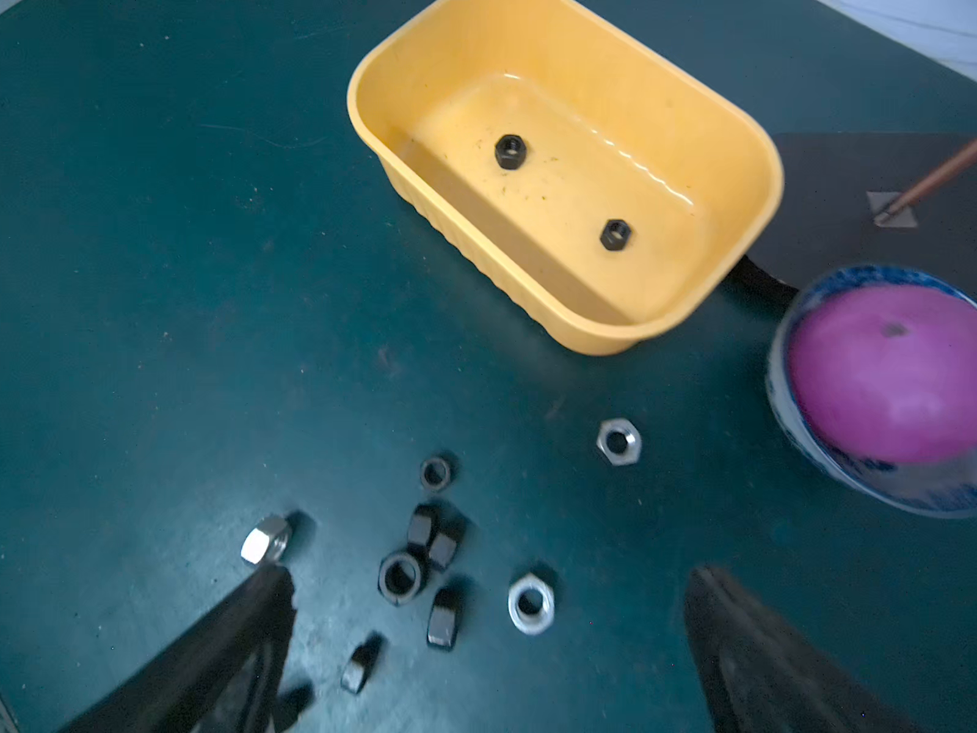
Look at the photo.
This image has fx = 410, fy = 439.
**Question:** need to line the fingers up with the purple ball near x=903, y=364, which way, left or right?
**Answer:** Right.

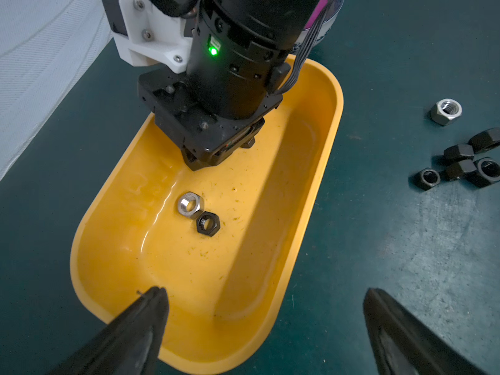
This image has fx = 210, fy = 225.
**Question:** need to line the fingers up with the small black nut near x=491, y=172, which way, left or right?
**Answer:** Right.

